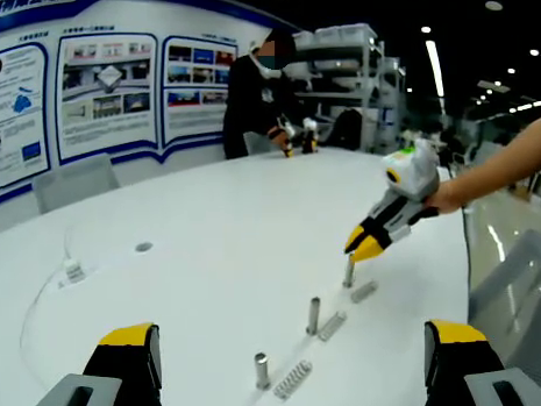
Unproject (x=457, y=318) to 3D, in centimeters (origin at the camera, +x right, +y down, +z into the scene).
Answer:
(28.0, 17.3, 26.1)

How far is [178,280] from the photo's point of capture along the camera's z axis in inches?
15.11

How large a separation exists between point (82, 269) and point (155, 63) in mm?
2136

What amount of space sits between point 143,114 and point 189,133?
544 millimetres

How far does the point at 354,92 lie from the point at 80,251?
91.89 inches

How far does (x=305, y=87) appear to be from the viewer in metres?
2.290

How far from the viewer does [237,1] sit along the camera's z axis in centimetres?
217.1

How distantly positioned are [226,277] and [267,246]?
0.122m

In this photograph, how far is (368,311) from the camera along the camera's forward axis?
1.021 ft

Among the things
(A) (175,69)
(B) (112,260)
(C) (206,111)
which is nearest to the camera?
(B) (112,260)

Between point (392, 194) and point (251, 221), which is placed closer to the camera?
point (392, 194)

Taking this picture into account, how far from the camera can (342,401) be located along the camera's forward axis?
185mm

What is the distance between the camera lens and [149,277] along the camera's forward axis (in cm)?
38.9

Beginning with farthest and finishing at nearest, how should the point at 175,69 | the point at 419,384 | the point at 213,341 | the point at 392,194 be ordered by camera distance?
the point at 175,69
the point at 392,194
the point at 213,341
the point at 419,384

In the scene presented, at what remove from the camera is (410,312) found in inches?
11.63

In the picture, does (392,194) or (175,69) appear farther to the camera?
(175,69)

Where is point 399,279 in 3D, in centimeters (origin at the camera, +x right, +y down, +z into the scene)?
(22.2, 13.2, 36.9)

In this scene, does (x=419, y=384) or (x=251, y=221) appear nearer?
(x=419, y=384)

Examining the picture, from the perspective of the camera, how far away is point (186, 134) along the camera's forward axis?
2.323 m

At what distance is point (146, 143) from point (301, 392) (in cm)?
228.7

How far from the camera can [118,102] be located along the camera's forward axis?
168.1 cm

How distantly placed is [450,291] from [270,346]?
12.41 inches

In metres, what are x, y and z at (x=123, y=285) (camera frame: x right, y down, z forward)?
(-0.260, 0.141, 0.360)
